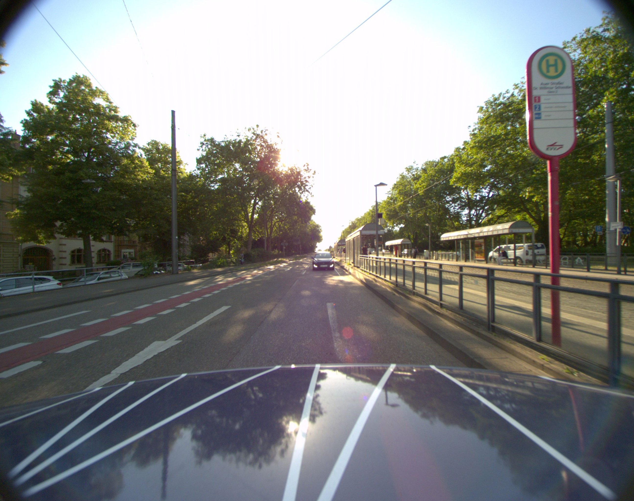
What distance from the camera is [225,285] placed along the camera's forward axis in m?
11.6

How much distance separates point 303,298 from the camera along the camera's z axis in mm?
8015

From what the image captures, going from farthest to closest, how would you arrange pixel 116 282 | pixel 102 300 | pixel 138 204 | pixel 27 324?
pixel 138 204 → pixel 116 282 → pixel 102 300 → pixel 27 324

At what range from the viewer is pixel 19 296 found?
32.9ft

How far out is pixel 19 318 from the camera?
6.31 metres

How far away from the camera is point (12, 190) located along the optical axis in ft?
80.6

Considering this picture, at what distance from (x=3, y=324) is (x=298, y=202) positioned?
113 ft

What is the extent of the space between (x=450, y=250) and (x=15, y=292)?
52.5 m

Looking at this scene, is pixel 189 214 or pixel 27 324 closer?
pixel 27 324

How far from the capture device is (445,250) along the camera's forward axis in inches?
1813

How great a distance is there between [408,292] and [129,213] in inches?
1120

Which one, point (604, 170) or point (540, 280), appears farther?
point (604, 170)

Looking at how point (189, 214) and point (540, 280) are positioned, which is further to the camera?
point (189, 214)

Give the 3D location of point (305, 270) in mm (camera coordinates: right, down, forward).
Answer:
(-1081, 1497, 19099)

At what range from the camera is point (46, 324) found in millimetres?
5884

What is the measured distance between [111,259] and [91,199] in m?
24.2

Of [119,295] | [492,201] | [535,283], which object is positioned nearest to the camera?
[119,295]

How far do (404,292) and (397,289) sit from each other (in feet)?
1.08

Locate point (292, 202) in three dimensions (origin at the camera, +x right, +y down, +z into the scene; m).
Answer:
(-3.91, -7.83, 34.51)

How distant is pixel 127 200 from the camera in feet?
79.0

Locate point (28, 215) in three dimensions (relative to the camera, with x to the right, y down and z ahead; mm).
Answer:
(-21170, -2758, 16263)

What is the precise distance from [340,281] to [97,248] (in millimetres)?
41411

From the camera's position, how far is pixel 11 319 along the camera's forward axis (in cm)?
617
